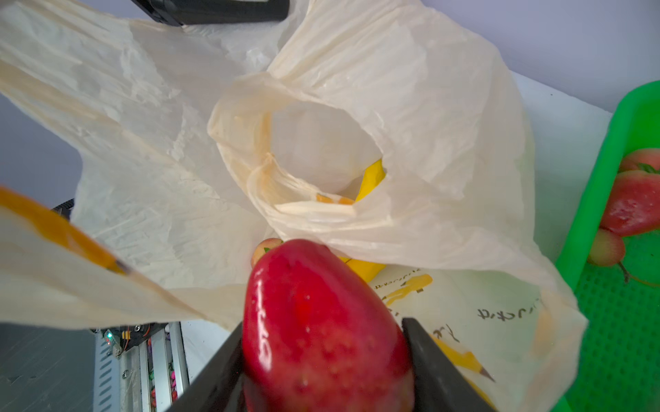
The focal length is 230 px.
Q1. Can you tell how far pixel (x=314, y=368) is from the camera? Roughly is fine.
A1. 3in.

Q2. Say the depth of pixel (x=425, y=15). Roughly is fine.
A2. Close to 6in.

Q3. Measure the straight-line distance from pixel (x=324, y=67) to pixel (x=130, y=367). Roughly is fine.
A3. Straight line: 18in.

